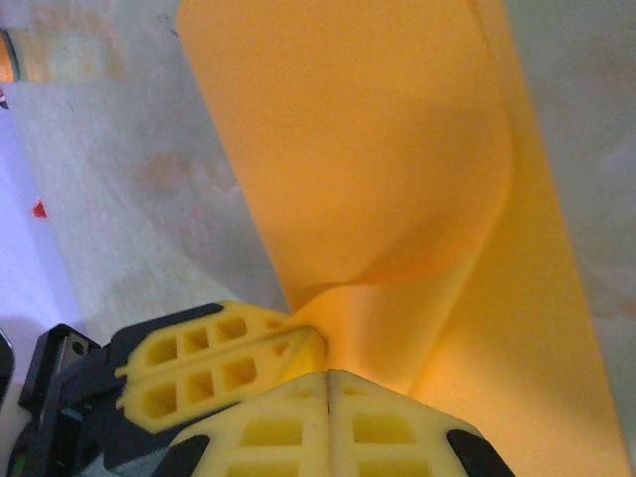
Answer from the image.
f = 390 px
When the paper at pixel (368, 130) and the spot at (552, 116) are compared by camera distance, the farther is the paper at pixel (368, 130).
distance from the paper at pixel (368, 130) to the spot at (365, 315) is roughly fifty-seven millimetres
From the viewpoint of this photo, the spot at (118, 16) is one hundred ninety-three millimetres away.
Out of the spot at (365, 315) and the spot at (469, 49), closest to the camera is the spot at (469, 49).
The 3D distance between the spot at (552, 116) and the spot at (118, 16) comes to two hundred nine millimetres.
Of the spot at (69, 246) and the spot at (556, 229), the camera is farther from the spot at (69, 246).
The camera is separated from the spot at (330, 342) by one hundred thirty-five millimetres.
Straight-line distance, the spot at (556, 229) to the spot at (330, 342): eighty-three millimetres.
